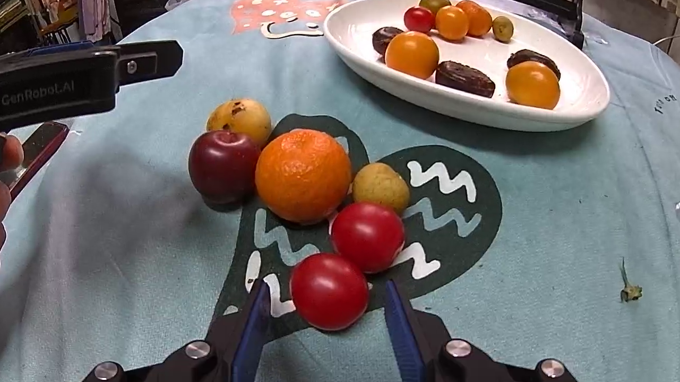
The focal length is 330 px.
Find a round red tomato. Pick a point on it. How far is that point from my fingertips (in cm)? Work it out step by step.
Where the fingertips would meet: at (332, 295), depth: about 12.9 cm
Round red tomato: at (329, 291), depth: about 11.4 cm
Ahead = object depth - fingertip depth = 11.4 - 12.9 = -1.5 cm
Right of the fingertips: about -0.1 cm
Down from the fingertips: about -0.6 cm
Straight-line distance = sqrt(ahead^2 + right^2 + down^2) = sqrt((-1.5)^2 + (-0.1)^2 + (-0.6)^2) = 1.6 cm
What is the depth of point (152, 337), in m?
0.123
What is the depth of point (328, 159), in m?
0.143
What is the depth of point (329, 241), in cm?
15.3
